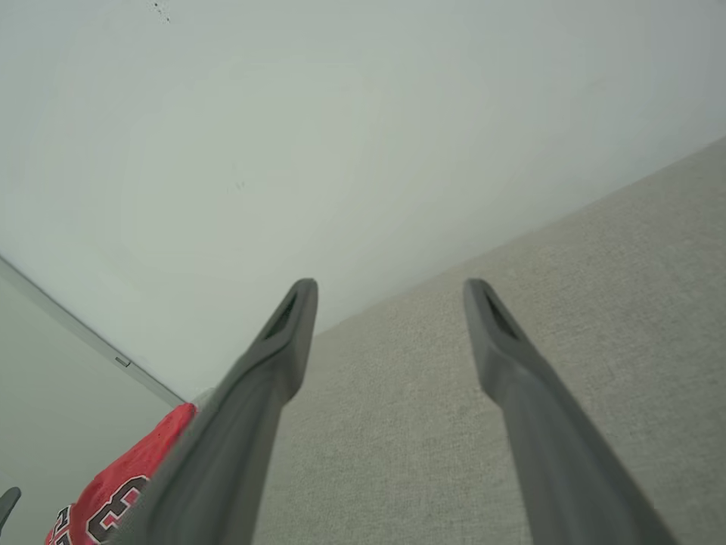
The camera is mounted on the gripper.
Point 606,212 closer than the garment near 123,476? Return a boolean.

true

